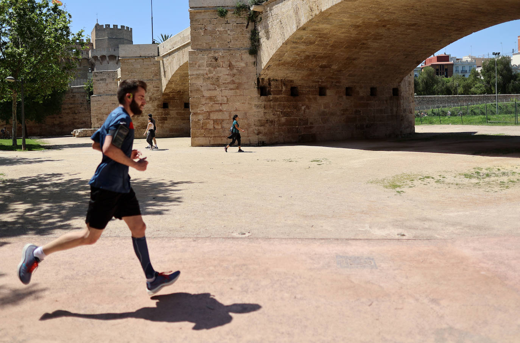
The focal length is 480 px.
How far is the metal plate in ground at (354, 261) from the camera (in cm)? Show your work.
Edge pixels: (336, 261), (376, 263)
Actual span ≈ 33.9 cm
Span in pixels = √((376 − 336)² + (263 − 261)²) = 40 px
Distance from the camera = focal length × actual span ÷ span in pixels = 480 × 33.9 ÷ 40 = 406.8 cm
